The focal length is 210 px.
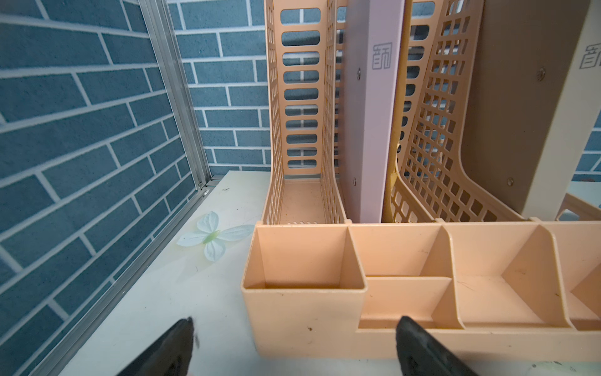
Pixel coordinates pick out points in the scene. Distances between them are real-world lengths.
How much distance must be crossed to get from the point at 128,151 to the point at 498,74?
49.8 cm

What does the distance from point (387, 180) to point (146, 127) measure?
41.1 centimetres

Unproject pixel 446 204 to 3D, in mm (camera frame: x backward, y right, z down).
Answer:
(-297, 213, 9)

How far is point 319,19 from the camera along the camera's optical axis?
14.16 inches

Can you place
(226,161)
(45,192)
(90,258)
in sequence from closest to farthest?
(45,192)
(90,258)
(226,161)

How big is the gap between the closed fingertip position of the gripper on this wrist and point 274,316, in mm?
54

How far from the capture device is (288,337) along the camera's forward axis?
6.09 inches

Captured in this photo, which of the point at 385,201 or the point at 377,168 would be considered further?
the point at 385,201

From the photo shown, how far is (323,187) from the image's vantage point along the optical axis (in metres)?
0.385

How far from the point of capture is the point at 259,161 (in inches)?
20.19

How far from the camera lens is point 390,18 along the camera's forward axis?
118 mm

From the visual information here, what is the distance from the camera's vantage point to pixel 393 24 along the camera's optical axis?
4.69 inches

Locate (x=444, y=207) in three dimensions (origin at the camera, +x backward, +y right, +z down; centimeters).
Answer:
(-29.3, 20.7, 1.3)

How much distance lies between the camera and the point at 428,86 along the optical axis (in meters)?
0.351

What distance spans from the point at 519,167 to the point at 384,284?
16.1 cm

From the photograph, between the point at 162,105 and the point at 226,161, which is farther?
the point at 226,161

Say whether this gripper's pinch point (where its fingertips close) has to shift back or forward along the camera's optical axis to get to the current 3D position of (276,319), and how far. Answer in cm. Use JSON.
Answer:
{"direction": "forward", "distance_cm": 4.8}

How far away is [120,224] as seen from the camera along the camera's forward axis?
13.16 inches

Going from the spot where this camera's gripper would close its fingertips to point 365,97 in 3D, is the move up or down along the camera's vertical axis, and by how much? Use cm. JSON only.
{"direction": "up", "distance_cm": 11.4}

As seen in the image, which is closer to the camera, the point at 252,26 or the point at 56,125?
the point at 56,125

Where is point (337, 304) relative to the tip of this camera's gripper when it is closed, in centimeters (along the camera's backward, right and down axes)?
(-3.9, 2.7, 1.3)

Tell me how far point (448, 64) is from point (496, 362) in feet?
1.126

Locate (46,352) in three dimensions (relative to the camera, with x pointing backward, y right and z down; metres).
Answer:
(-0.242, -0.288, 0.167)

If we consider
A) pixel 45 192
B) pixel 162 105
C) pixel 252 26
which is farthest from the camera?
pixel 162 105

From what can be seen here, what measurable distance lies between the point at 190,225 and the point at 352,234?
279 mm

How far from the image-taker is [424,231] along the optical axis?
180 mm

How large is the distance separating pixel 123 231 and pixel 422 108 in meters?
0.534
